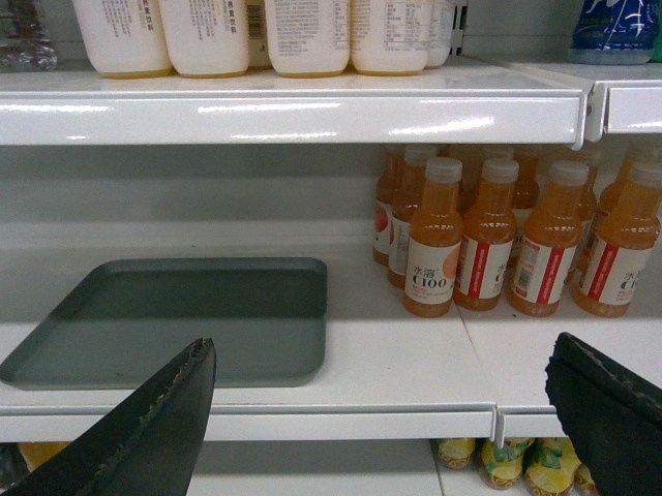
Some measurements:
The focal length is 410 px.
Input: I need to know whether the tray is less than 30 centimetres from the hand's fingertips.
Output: No
